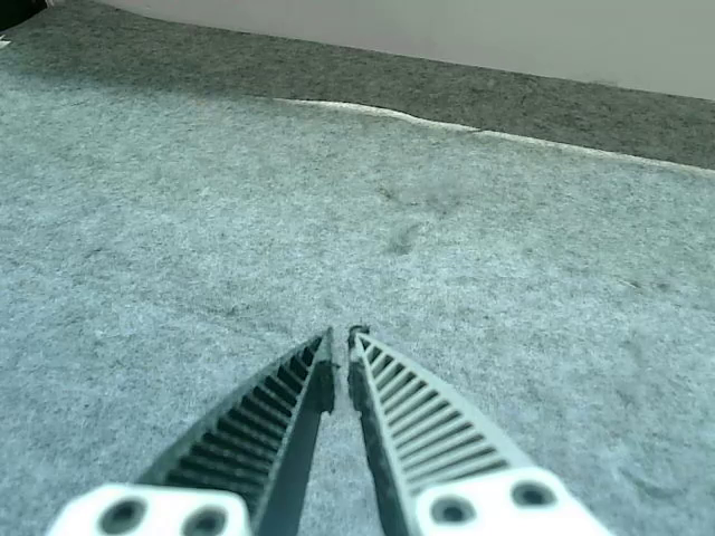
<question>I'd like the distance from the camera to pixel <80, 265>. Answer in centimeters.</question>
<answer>roughly 26.1 cm</answer>
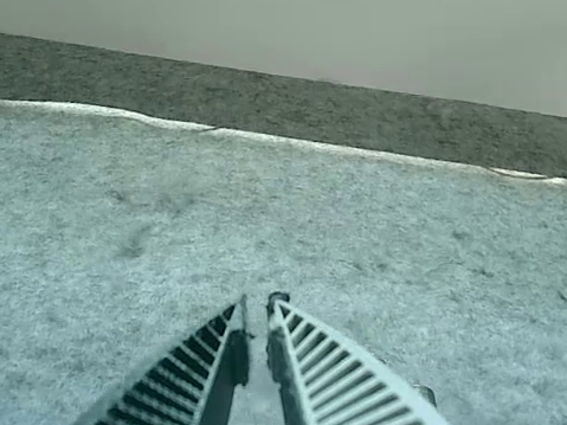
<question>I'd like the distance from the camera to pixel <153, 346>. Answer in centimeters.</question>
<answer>roughly 23.3 cm</answer>
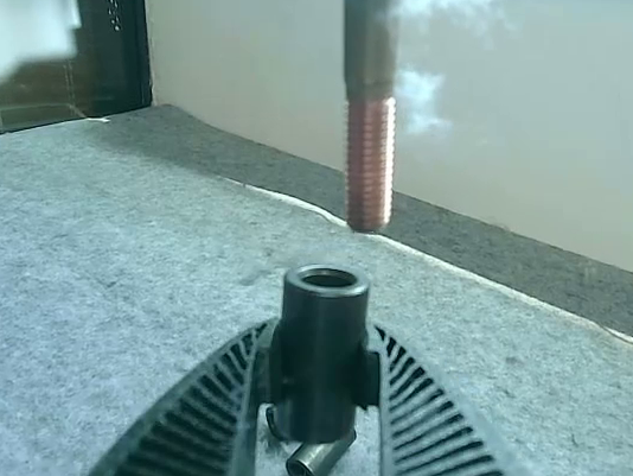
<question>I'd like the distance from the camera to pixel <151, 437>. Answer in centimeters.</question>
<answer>roughly 8.8 cm</answer>
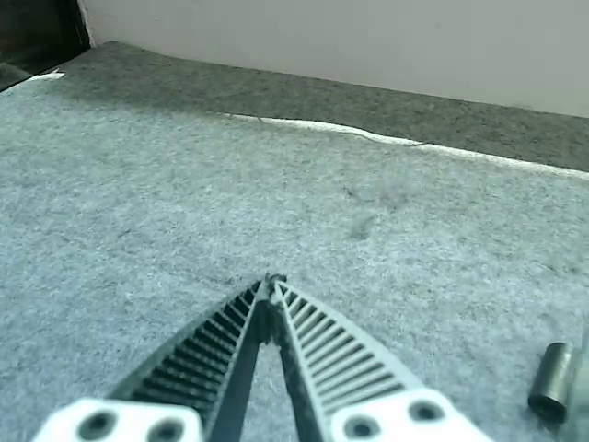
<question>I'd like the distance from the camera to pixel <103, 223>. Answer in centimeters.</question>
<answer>roughly 29.9 cm</answer>
